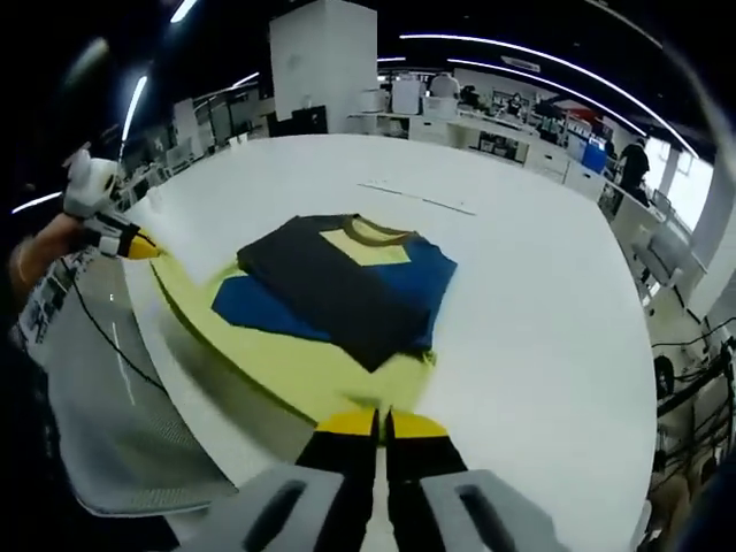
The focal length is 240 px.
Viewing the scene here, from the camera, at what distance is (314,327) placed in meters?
0.270

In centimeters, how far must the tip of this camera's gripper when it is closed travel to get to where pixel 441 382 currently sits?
12.1

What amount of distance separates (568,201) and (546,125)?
512.2cm

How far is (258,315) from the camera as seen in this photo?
0.283 metres

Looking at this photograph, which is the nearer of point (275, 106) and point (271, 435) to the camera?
point (271, 435)

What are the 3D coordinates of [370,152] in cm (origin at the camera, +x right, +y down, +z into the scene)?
(-2.9, -52.9, 77.7)

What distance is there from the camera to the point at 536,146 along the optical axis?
58.71 inches

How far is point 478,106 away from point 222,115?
19.442ft

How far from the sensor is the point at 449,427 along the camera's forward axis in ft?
0.652

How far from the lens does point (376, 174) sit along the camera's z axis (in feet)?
2.003

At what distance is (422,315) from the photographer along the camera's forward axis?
0.890ft

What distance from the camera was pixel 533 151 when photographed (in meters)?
1.538

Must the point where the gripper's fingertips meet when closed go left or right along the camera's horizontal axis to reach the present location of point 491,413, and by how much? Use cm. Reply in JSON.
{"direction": "right", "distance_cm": 10.2}

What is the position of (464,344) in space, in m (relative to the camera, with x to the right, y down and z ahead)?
(0.097, 0.055, 0.261)

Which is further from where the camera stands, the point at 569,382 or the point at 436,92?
the point at 436,92

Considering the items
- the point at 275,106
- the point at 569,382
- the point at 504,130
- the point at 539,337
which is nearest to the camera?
the point at 569,382

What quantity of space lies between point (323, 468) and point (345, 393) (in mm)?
158

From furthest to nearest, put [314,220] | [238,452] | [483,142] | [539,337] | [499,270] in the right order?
1. [483,142]
2. [314,220]
3. [499,270]
4. [539,337]
5. [238,452]

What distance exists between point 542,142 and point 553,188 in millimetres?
2158

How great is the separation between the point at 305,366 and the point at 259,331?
0.080 metres

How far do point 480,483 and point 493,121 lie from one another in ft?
17.021

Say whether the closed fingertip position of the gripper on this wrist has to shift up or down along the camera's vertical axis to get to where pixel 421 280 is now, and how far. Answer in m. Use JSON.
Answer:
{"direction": "up", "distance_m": 0.077}

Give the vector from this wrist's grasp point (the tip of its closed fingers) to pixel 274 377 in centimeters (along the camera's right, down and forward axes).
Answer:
(-7.9, -0.2, 1.4)

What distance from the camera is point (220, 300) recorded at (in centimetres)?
30.0

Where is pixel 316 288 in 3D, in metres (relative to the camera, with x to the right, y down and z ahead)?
(-0.080, -0.010, 0.305)

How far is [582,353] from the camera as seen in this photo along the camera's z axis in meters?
0.238

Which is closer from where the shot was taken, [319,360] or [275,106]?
[319,360]
